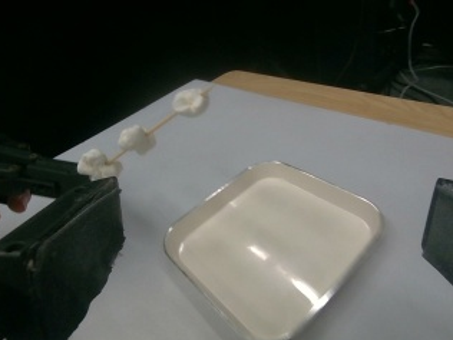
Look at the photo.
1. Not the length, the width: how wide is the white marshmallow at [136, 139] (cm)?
1.5 cm
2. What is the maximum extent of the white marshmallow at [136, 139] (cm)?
2.2 cm
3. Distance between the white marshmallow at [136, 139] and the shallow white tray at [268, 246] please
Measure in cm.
14.4 cm
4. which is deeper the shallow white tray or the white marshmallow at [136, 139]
The shallow white tray
